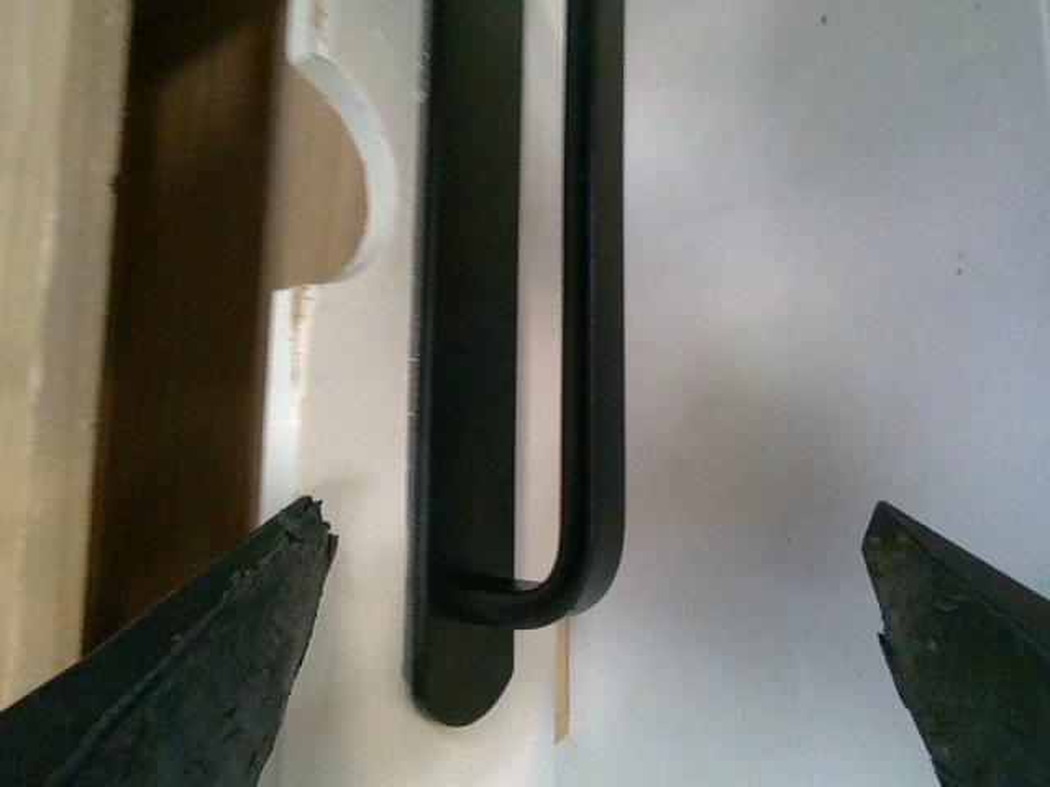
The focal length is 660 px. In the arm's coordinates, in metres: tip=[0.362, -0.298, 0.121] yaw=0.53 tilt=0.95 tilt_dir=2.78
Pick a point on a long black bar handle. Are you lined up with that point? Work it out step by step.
Long black bar handle: at (593, 295)
Where the gripper would land, going straight down: (590, 521)
Error right in the picture ≈ 0.004 m
Error up in the picture ≈ 0.033 m
Picture right, in the arm's axes = (cos(yaw), sin(yaw)) = (cos(0.53), sin(0.53)) = (0.863, 0.506)
Picture up, in the arm's axes = (-sin(yaw), cos(yaw)) = (-0.506, 0.863)
Move = error right × picture right + error up × picture up = 0.004 × (0.863, 0.506) + 0.033 × (-0.506, 0.863) = (-0.013, 0.031) m
New position = tip + move = (0.362, -0.298) + (-0.013, 0.031) = (0.349, -0.267) m
Distance to move = √((-0.013)² + 0.031²) = 0.034 m
Lined up (within 0.02 m)? 0.034 ≥ 0.02, so no
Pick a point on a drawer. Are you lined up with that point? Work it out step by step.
Drawer: at (594, 328)
Where the gripper would land, going straight down: (590, 521)
Error right in the picture ≈ 0.004 m
Error up in the picture ≈ 0.029 m
Picture right, in the arm's axes = (cos(yaw), sin(yaw)) = (cos(0.53), sin(0.53)) = (0.863, 0.506)
Picture up, in the arm's axes = (-sin(yaw), cos(yaw)) = (-0.506, 0.863)
Move = error right × picture right + error up × picture up = 0.004 × (0.863, 0.506) + 0.029 × (-0.506, 0.863) = (-0.011, 0.027) m
New position = tip + move = (0.362, -0.298) + (-0.011, 0.027) = (0.351, -0.271) m
Distance to move = √((-0.011)² + 0.027²) = 0.029 m
Lined up (within 0.02 m)? 0.029 ≥ 0.02, so no
